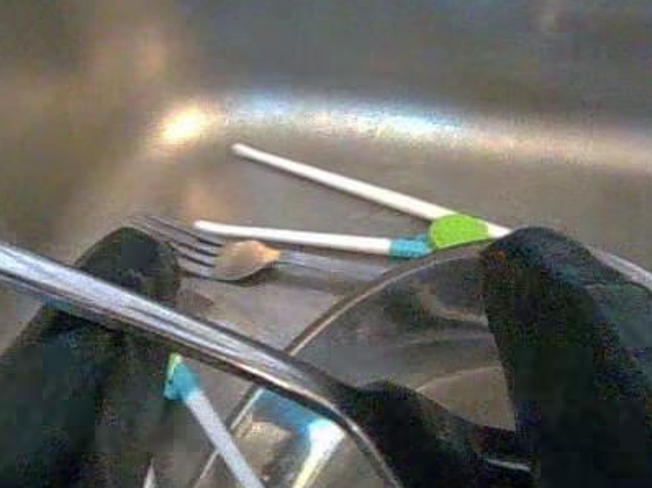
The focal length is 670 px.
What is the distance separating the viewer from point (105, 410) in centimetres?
6.4

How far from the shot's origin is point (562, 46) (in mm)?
258

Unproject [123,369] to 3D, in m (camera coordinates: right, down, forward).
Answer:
(-0.022, 0.013, 0.070)

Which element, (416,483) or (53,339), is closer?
(53,339)

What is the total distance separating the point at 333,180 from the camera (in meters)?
0.29

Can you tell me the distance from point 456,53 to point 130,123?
142 mm

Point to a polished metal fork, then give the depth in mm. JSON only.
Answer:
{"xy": [84, 300], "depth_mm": 68}

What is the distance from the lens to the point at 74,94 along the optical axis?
260mm

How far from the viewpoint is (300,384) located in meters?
0.10

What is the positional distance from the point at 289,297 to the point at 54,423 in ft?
0.68

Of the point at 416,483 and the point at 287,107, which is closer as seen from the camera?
the point at 416,483

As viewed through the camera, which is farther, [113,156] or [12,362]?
[113,156]

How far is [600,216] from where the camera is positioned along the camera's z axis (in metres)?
0.28

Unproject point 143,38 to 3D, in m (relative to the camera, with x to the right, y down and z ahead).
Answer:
(-0.077, -0.086, 0.269)

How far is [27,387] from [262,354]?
0.04 m

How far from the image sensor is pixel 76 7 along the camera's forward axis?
0.25 meters

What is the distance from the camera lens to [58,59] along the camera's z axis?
0.25 metres
